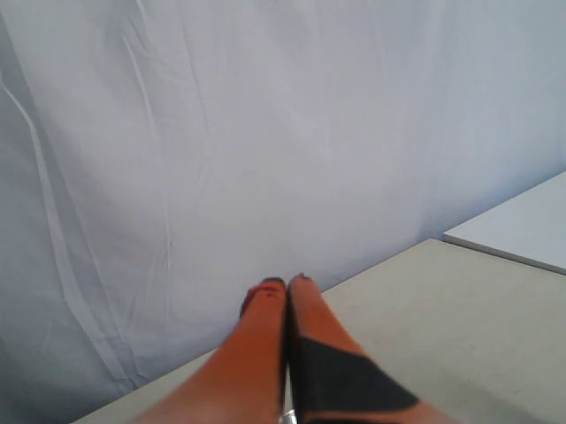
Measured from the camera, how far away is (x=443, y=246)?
3.427 ft

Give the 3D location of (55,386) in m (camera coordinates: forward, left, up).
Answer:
(0.700, 0.360, -0.310)

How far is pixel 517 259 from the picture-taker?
934mm

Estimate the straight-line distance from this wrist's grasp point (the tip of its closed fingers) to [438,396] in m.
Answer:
0.593

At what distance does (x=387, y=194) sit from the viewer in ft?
3.298

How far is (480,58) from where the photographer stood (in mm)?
1050

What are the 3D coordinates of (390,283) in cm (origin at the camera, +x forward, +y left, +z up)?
(91.8, -22.9, -19.2)

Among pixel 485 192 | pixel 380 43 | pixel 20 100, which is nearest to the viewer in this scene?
pixel 20 100

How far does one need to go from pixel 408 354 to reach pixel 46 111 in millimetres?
647

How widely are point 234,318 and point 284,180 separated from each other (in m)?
0.289

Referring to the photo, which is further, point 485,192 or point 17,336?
point 485,192

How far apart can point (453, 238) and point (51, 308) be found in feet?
2.841

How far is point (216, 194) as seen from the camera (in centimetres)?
77.0

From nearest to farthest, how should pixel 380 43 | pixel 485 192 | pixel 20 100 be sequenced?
pixel 20 100 → pixel 380 43 → pixel 485 192

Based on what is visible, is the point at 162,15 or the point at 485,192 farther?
the point at 485,192

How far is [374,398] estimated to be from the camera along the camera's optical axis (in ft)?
0.211

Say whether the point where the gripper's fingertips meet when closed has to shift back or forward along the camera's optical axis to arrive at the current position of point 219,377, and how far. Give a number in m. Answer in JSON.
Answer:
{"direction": "back", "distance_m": 0.049}

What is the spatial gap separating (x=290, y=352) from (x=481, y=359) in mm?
678

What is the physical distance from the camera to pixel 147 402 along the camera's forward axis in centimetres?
69.4

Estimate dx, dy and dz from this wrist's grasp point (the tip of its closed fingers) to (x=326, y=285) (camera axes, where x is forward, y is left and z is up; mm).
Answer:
(846, -98, -176)

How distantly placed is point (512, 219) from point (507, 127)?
0.835 ft

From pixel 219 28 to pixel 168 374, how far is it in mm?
584

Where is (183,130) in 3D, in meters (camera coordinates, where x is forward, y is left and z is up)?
(0.707, 0.159, 0.100)

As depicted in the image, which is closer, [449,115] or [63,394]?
[63,394]

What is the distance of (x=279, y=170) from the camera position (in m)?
0.829

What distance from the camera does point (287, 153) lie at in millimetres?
831

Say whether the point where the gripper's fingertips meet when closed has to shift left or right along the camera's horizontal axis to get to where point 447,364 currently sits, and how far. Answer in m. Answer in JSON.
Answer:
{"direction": "right", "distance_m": 0.251}
